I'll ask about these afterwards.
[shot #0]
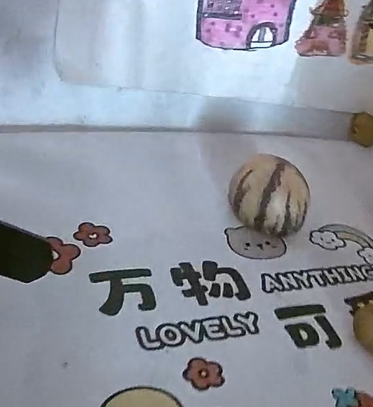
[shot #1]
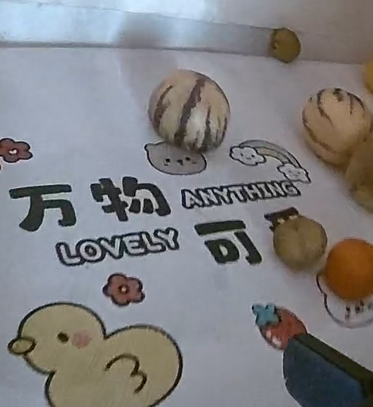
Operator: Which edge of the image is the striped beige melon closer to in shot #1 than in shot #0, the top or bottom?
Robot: top
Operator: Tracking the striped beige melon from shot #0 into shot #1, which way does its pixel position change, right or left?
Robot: left
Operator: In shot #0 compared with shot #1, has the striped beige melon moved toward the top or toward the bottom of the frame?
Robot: toward the bottom
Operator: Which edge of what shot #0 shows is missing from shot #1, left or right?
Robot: left
